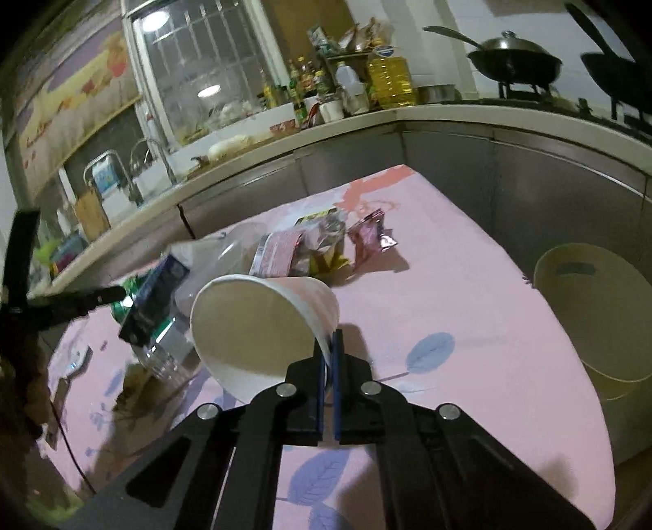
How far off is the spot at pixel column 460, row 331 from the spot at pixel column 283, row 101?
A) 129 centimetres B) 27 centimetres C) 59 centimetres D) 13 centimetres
A)
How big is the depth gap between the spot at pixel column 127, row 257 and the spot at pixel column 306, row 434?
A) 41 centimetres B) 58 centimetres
B)
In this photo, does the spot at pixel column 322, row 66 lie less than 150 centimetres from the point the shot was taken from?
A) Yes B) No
A)
